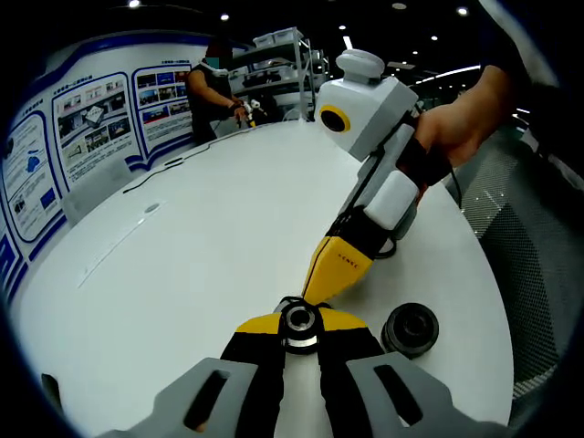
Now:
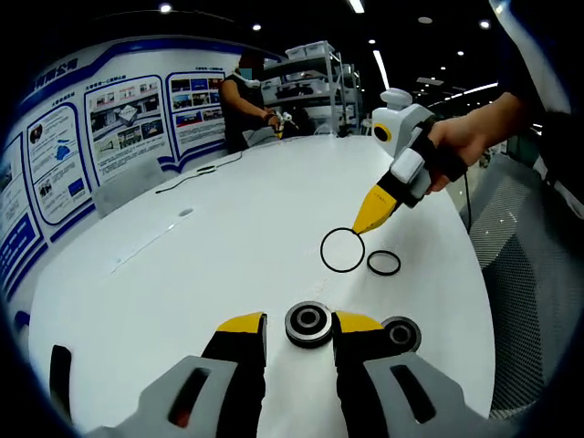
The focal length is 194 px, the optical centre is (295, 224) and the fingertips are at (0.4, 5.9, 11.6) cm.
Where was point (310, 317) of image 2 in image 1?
[302, 315]
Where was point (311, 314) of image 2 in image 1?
[303, 312]
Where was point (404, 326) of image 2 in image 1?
[418, 314]
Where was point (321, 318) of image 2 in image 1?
[316, 316]
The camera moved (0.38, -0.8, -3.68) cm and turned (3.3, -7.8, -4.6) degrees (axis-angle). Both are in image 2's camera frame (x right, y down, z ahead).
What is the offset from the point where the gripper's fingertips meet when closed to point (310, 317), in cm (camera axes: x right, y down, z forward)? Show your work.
Same point in image 1: (302, 315)
Lens distortion: small
With the camera's turn undone = (302, 315) rotated by (-3.3, 7.8, 4.6) degrees = (321, 332)
Disparity in y = 332 − 317 = 15 px
Pixels from centre = 332 − 224 = 108 px
Depth = (focal length × move down − pixels from centre × move ahead) / disparity = (194 × (-0.8) − 108 × (-3.68)) / 15 = (-155.2 − (-397.44)) / 15 = 242.24 / 15 = 16.1 cm
Right of the camera ≈ 1.3 cm
Down from the camera ≈ 8.4 cm
From the fingertips = (right, down, depth) − fingertips = (1.3, 8.4, 16.1) − (0.4, 5.9, 11.6) = (0.9, 2.5, 4.5) cm
Between the fingers? no
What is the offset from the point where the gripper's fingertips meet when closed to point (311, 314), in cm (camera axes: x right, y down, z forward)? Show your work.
Same point in image 1: (303, 312)
Lens distortion: too large to triangulate
Depth by eye ≈ 15.4 cm
Right of the camera ≈ 1.4 cm
Down from the camera ≈ 7.8 cm
From the fingertips = (right, down, depth) − fingertips = (1.4, 7.8, 15.4) − (0.4, 5.9, 11.6) = (1.0, 1.9, 3.8) cm
Between the fingers? no
